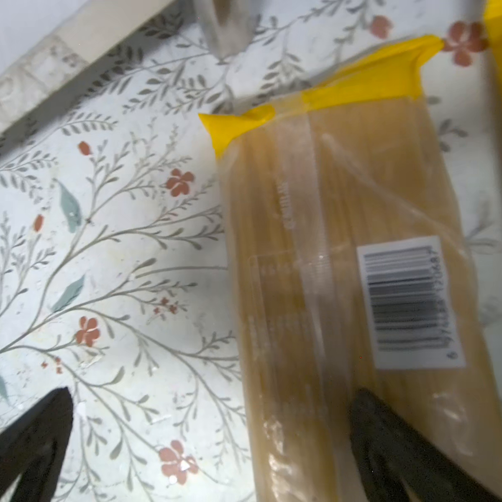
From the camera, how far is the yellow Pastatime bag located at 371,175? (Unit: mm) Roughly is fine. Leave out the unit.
90

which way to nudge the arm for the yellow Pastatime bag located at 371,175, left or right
right

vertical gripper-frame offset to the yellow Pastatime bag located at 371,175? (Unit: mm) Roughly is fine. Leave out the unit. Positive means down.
-66

